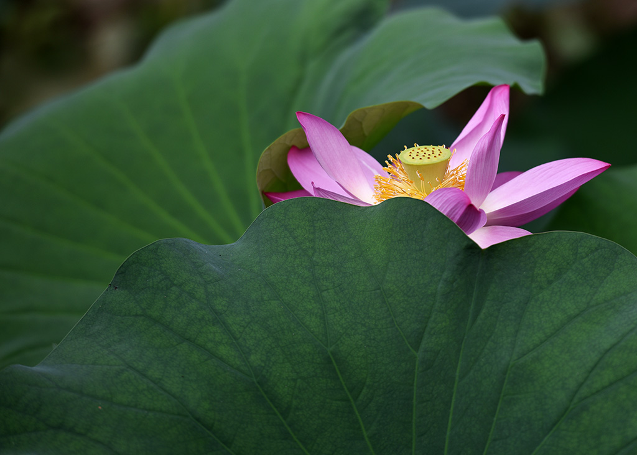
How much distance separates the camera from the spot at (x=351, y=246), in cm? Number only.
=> 47.0
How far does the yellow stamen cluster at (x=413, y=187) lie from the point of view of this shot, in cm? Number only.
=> 53.4
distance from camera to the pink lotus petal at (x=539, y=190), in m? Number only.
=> 0.486
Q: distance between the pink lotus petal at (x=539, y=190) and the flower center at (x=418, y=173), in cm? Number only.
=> 7.6
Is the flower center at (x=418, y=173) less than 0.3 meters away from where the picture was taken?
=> No.
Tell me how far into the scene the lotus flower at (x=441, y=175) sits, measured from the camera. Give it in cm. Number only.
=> 52.0
